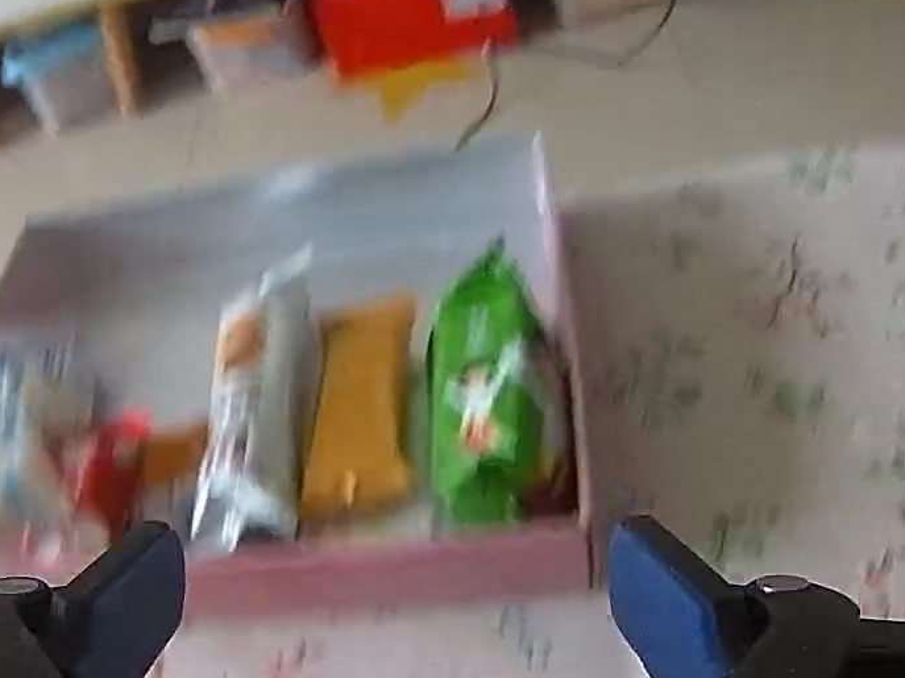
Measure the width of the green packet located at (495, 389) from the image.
Roughly 43mm.
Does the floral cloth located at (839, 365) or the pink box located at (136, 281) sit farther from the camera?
The pink box.
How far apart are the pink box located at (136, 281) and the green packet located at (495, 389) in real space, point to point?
Roughly 215mm.
